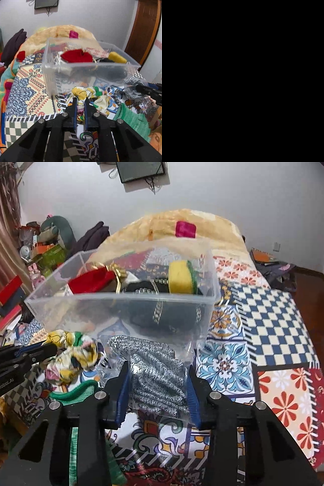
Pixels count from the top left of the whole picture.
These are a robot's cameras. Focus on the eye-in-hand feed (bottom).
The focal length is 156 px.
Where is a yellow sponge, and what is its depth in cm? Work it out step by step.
Location: (182, 277)
Opposite edges: (168, 276), (192, 276)
Size in the image = 192 - 168 = 24 px
Actual size: about 2.5 cm
Depth = focal length * actual size / size in the image = 156 * 2.5 / 24 = 16.2 cm
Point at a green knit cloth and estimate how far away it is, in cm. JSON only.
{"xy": [73, 395], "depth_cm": 12.7}
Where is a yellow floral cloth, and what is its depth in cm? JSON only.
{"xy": [73, 358], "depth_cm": 15.8}
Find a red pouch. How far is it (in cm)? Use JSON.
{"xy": [90, 282], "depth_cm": 21.7}
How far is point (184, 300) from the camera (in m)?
0.117
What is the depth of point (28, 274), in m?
1.246
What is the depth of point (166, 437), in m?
0.110
